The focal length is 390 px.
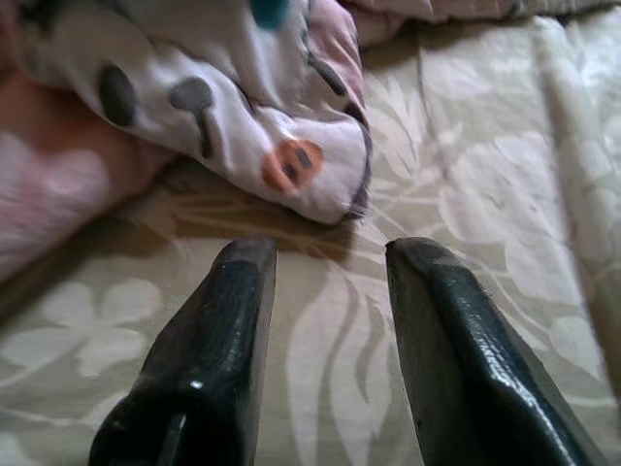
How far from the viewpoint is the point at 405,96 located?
25.8 centimetres

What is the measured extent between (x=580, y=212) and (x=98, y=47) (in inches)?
10.33

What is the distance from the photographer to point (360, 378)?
16.7 centimetres

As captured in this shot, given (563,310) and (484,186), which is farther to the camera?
(484,186)

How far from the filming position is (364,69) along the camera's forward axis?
10.24 inches

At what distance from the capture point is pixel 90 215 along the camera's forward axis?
0.521ft

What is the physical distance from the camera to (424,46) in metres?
0.282

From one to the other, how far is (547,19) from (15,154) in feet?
1.255

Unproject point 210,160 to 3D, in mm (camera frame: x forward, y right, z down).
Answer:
(170, -43, -30)

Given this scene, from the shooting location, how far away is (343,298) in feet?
0.594

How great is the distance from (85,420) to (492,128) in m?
0.269

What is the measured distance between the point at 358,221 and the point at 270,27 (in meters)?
0.105

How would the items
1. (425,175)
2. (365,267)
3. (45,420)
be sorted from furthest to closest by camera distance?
(425,175), (365,267), (45,420)

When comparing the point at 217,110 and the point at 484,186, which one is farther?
the point at 484,186

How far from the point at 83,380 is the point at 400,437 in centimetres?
12.9

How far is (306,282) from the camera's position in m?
0.181

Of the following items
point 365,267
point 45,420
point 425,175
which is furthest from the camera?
point 425,175

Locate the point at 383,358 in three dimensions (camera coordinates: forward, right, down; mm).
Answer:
(172, 33, 58)

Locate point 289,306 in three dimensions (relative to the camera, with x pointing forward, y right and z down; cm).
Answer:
(17.5, -0.9, 3.5)

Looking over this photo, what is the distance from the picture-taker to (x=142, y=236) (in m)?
0.178

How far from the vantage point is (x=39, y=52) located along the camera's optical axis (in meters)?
0.146

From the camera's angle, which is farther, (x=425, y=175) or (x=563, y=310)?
(x=425, y=175)

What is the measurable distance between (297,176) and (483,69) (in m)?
0.191
